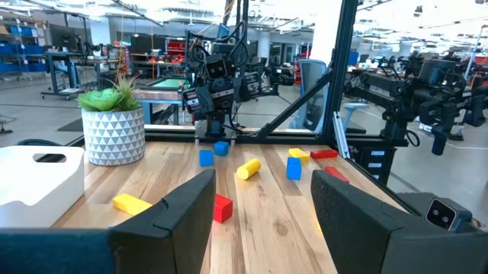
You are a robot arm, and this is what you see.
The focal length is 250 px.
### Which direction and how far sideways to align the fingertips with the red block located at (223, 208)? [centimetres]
Probably 4.7 cm to the left.

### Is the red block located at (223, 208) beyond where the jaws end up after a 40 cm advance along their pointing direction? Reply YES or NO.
NO

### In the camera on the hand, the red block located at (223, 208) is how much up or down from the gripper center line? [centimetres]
Around 18.3 cm down, I think.

